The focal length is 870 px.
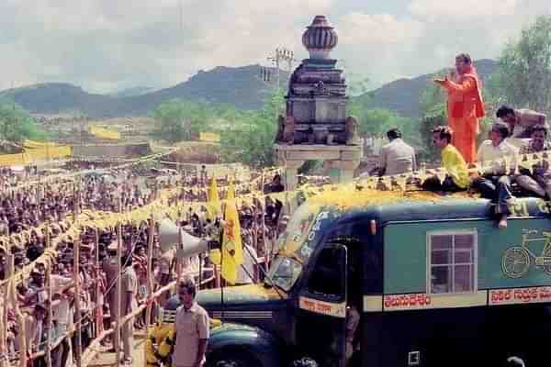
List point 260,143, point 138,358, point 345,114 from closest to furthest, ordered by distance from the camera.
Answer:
point 138,358 < point 345,114 < point 260,143

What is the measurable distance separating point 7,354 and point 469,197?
554 centimetres

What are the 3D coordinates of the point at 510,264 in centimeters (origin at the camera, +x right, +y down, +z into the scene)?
(244, 85, 909)

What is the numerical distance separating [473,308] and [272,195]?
10.1 meters

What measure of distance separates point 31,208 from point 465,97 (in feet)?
53.6

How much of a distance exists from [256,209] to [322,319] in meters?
9.80

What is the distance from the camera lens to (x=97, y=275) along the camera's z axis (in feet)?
43.9

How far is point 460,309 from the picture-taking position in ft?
29.3

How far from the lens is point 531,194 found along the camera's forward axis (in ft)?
30.6

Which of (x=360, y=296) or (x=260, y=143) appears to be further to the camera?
(x=260, y=143)

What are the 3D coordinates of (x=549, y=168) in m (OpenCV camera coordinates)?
(3.00, -0.17, 9.56)

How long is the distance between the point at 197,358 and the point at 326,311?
1.47 metres

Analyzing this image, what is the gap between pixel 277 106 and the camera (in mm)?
66188

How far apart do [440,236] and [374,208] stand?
73 cm

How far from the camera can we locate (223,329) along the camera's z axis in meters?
9.04

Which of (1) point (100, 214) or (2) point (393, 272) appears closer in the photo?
(2) point (393, 272)

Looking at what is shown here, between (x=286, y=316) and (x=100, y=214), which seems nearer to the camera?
(x=286, y=316)

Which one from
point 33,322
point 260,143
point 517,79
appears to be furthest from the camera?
point 260,143

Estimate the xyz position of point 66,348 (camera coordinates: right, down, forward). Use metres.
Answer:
(-2.83, 2.23, 11.80)

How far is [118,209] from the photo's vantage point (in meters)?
15.8

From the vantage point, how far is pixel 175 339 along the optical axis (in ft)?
27.0

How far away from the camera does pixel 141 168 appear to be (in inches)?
2790

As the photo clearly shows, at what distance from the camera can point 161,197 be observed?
782 inches
